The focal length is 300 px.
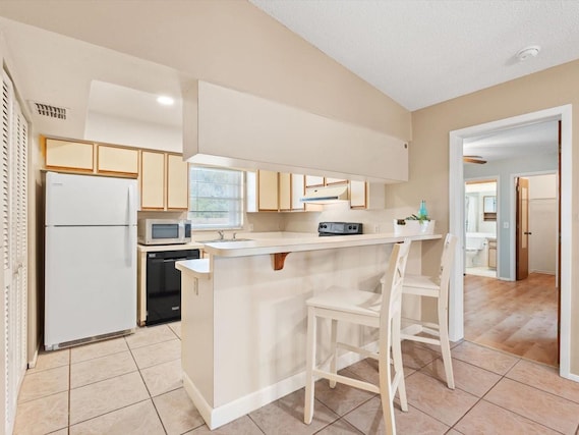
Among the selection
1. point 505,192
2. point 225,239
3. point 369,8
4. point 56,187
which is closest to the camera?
point 369,8

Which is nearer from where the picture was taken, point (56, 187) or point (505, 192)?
point (56, 187)

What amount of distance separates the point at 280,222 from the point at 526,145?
13.9ft

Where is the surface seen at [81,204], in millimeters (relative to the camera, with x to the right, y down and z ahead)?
(-2062, -130, 2947)

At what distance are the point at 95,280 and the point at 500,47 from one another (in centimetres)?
410

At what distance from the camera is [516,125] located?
267 centimetres

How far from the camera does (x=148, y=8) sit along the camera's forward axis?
1561 mm

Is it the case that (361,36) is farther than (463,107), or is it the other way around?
(463,107)

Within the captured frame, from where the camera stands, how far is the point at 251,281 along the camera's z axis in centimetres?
194

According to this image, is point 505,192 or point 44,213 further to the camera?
point 505,192

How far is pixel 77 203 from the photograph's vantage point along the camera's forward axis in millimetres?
2928

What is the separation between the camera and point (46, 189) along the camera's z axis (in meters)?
2.80

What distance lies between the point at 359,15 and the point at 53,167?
326cm

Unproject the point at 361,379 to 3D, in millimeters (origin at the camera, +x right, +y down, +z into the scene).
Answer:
(553, 1243, 2305)

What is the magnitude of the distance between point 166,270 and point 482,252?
7657mm

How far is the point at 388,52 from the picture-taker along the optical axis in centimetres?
241

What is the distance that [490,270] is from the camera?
23.7 ft

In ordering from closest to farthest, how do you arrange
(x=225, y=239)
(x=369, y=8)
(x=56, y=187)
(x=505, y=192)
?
(x=369, y=8), (x=56, y=187), (x=225, y=239), (x=505, y=192)

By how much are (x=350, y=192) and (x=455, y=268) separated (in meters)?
1.41

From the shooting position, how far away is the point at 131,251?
10.6 feet

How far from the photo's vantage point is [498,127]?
2756mm

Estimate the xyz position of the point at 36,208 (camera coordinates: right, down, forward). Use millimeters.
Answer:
(-2366, -85, 2766)

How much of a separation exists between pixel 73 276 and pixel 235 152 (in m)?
2.23
